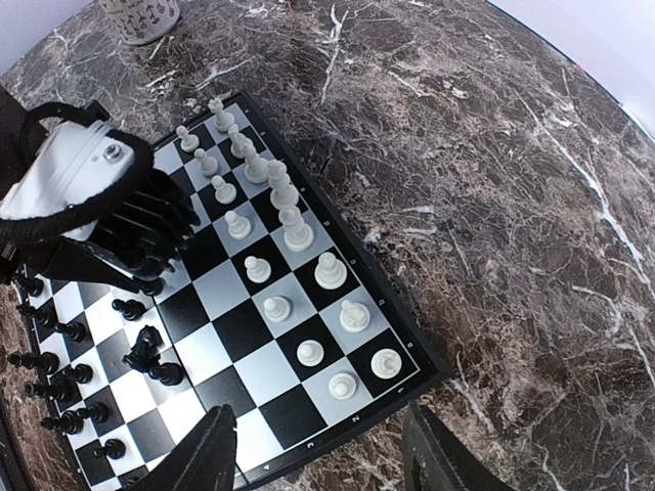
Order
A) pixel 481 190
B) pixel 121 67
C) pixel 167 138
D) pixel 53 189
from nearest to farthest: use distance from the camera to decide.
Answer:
pixel 53 189 < pixel 481 190 < pixel 167 138 < pixel 121 67

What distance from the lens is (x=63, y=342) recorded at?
224mm

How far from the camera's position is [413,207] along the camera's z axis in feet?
0.82

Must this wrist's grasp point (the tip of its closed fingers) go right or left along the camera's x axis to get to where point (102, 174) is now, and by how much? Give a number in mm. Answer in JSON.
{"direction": "left", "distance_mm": 72}

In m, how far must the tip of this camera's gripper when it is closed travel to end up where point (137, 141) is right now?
0.11

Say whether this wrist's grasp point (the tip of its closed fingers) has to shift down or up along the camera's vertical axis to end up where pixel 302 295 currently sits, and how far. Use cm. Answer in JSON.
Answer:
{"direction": "up", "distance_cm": 2.1}

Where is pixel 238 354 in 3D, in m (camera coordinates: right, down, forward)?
(-0.050, 0.068, 0.210)

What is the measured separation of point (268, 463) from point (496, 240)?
0.22 m

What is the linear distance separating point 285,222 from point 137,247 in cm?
12.0

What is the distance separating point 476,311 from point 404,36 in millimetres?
282

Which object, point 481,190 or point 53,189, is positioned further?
point 481,190

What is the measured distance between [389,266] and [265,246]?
85 mm

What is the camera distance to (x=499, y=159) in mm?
255

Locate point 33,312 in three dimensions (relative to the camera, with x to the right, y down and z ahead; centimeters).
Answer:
(-23.1, 5.4, 21.7)

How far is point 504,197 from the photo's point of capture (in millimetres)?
243

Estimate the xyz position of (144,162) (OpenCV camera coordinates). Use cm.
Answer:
(-5.7, -2.8, 10.4)

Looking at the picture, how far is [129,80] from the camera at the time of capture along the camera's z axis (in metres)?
0.34

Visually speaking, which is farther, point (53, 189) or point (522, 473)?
point (522, 473)

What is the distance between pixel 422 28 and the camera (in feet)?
1.05

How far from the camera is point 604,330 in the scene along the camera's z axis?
199 mm

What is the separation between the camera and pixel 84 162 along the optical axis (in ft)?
0.34

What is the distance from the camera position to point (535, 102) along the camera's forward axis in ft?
0.89

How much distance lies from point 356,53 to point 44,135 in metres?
0.29

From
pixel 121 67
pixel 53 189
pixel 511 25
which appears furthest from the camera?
pixel 121 67

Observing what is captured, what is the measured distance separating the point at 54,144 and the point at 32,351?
0.759 feet

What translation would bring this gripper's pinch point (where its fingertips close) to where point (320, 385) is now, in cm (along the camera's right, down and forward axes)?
(0.1, 3.1, 10.5)

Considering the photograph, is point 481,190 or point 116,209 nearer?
point 116,209
